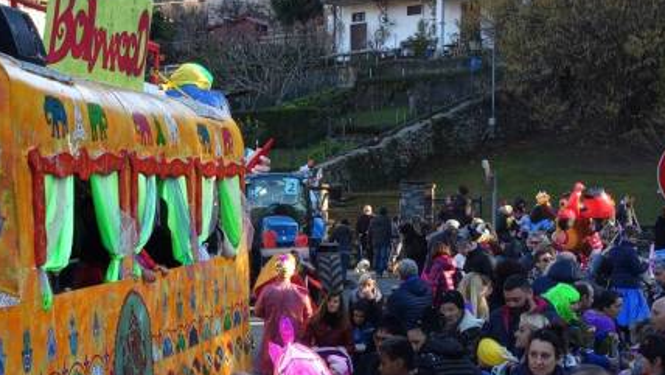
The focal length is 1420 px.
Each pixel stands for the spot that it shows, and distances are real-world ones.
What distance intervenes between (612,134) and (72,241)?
3815cm

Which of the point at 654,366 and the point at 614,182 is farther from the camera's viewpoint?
the point at 614,182

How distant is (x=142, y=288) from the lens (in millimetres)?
10638

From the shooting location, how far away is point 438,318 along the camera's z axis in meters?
12.6

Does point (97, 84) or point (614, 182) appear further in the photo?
point (614, 182)

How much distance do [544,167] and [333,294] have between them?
3326cm

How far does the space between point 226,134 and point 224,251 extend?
1131 mm

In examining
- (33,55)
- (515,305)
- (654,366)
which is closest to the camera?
(654,366)

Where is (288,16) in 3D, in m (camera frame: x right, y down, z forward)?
(-1.88, -7.18, 60.00)

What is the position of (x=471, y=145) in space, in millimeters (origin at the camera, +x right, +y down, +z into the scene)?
(4518, -1374, 47616)

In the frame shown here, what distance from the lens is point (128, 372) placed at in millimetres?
10115

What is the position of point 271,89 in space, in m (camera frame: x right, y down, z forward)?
(-2.24, -3.56, 51.85)

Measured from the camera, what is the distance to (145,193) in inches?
425

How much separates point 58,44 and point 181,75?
5.00 m

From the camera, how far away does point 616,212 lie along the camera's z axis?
30.5 m

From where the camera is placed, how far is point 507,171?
4446 centimetres

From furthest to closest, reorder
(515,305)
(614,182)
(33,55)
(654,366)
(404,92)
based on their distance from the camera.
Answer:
(404,92)
(614,182)
(515,305)
(33,55)
(654,366)

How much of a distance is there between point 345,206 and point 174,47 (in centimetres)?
1396

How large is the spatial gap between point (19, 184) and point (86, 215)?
7.44 ft

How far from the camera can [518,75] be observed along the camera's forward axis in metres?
45.9

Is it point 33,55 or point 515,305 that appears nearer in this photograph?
point 33,55

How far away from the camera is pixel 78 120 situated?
30.6 ft

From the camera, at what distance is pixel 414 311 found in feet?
41.0
